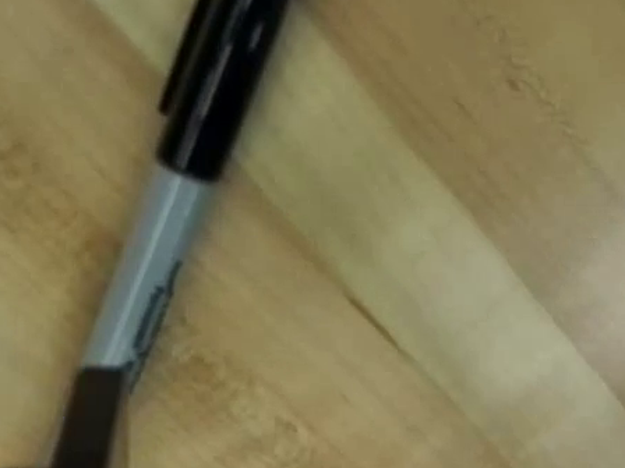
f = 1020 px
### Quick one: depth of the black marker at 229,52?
17.2 cm

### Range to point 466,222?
20.4 cm

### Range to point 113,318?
18.1 cm

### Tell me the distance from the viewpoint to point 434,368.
21.1 cm

